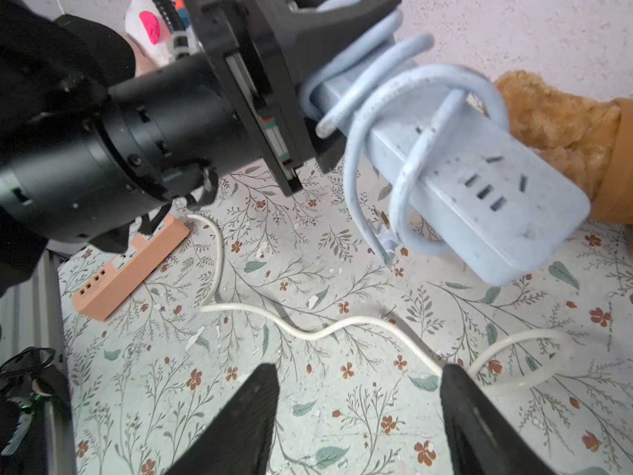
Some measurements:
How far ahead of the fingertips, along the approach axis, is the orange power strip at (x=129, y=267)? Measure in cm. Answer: 26.6 cm
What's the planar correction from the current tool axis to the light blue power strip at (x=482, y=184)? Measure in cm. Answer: 4.7 cm to the right / 5.1 cm up
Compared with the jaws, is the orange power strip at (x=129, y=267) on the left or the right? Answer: Left
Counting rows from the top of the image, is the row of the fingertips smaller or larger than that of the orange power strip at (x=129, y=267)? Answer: Larger
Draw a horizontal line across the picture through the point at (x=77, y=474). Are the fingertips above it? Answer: Yes
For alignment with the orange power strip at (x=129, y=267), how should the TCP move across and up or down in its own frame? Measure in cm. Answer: 33.1 cm to the left / 14.5 cm down
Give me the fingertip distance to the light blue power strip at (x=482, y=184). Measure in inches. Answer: 3.2 in
